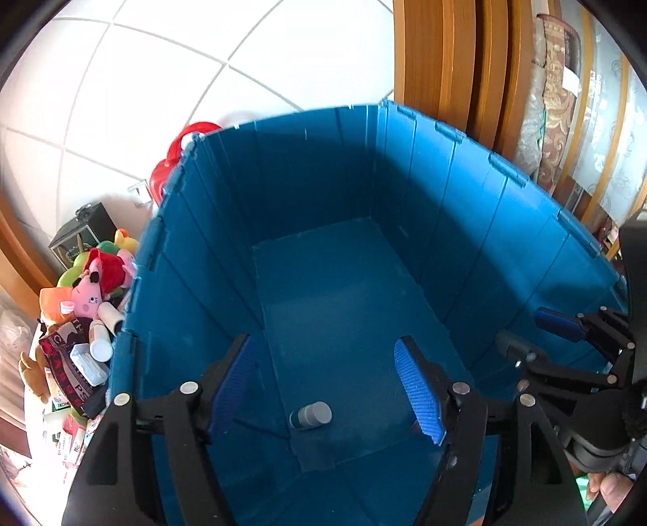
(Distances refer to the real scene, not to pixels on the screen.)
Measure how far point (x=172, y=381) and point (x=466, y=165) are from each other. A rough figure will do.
39 centimeters.

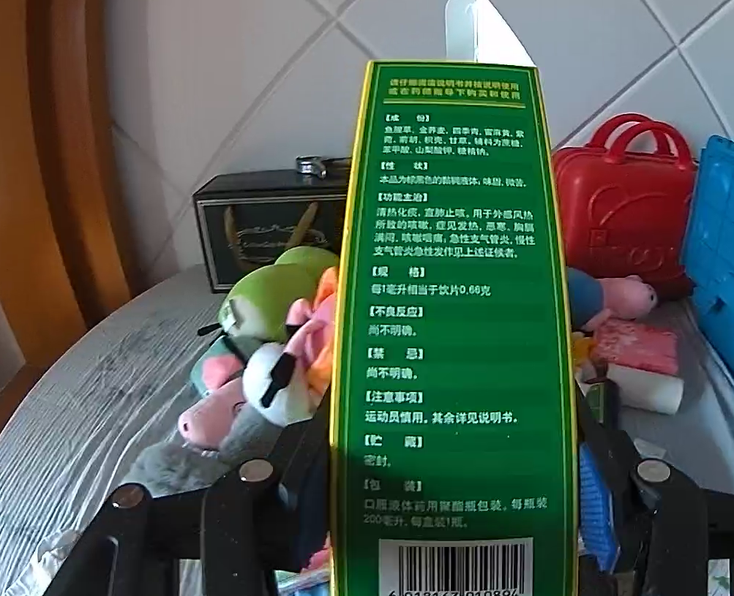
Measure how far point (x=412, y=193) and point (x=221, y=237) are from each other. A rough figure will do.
64 centimeters.

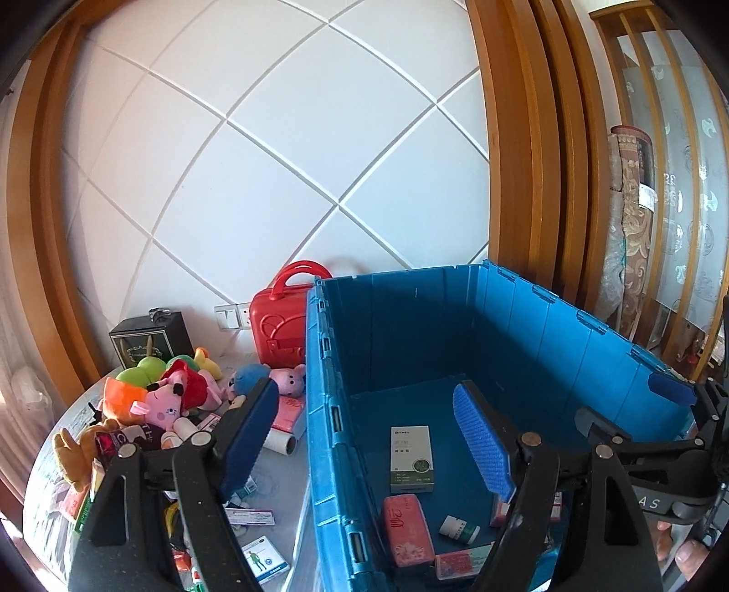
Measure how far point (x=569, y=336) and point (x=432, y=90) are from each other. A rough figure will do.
72 centimeters.

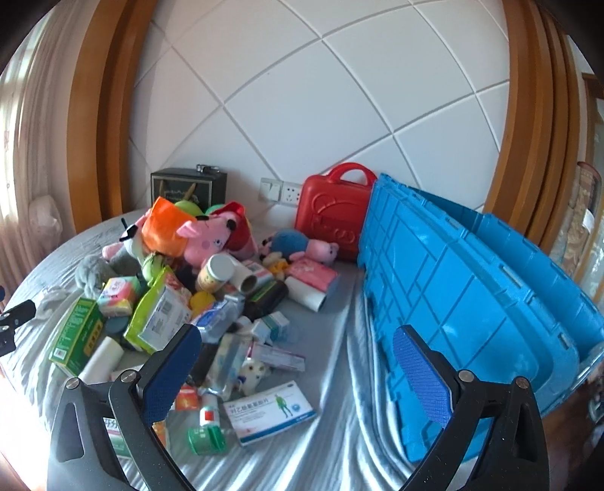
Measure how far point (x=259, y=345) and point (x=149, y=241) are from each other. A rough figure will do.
30 centimeters.

